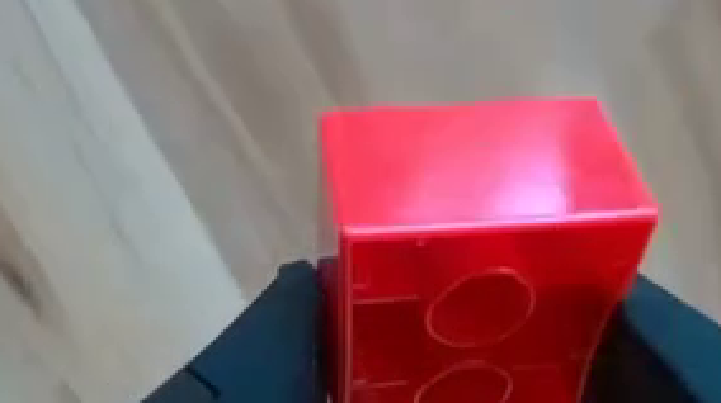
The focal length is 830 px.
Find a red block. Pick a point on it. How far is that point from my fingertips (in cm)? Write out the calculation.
Where the fingertips would meet: pixel (450, 293), depth ≈ 10.9 cm
Red block: pixel (481, 305), depth ≈ 8.5 cm
Ahead = object depth - fingertip depth = 8.5 - 10.9 = -2.4 cm
Right of the fingertips ≈ 0.1 cm
Down from the fingertips ≈ -0.3 cm
Distance = sqrt(ahead^2 + right^2 + down^2) = sqrt((-2.4)^2 + 0.1^2 + (-0.3)^2) = 2.4 cm
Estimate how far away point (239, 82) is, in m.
0.20
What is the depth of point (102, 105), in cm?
20.3
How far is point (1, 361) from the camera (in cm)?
22.3
